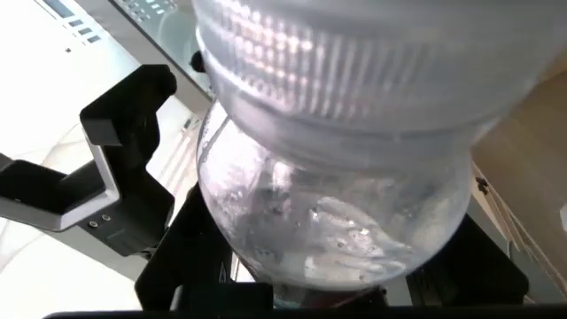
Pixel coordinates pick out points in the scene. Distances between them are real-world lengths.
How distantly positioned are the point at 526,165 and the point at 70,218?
2.749 ft

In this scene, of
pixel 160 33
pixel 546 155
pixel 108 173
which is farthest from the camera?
pixel 160 33

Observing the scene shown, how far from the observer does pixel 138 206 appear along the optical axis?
23.8 cm

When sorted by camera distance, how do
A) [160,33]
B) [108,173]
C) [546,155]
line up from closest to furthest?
[108,173] < [546,155] < [160,33]

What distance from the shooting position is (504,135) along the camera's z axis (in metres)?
0.740

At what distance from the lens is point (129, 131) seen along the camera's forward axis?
7.15 inches

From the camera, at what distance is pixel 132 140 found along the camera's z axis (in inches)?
7.43

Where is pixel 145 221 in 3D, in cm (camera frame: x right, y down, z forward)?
(-11.7, 5.4, 24.7)

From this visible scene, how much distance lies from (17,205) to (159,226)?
0.351ft

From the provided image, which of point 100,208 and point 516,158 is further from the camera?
point 516,158

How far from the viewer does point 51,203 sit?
23.8cm

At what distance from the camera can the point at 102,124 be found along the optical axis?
166mm

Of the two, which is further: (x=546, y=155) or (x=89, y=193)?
(x=546, y=155)

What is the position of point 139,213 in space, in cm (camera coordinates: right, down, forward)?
(-12.0, 4.6, 24.2)

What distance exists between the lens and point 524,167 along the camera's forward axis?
65.6 centimetres

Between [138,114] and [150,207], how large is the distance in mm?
94

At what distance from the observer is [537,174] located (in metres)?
0.625

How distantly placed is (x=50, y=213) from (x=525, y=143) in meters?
0.894

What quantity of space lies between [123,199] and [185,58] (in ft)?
3.756

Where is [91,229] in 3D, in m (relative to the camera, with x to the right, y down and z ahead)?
(-0.163, 0.060, 0.246)

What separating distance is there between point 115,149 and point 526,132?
2.863 feet

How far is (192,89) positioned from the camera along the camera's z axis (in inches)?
49.40
